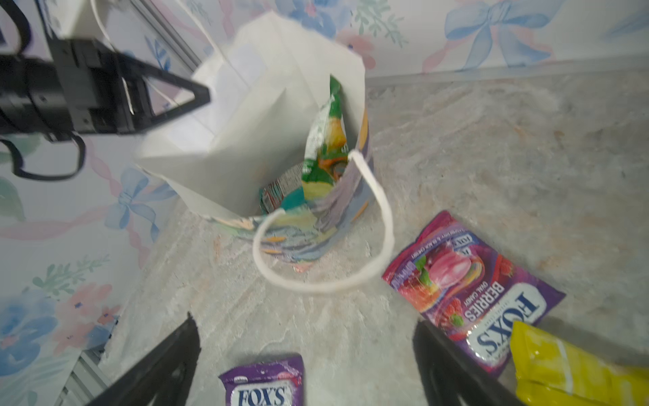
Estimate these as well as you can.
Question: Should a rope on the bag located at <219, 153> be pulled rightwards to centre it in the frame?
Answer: Yes

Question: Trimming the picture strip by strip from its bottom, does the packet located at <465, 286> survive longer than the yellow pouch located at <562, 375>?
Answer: Yes

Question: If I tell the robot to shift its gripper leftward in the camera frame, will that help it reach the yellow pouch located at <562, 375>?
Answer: No

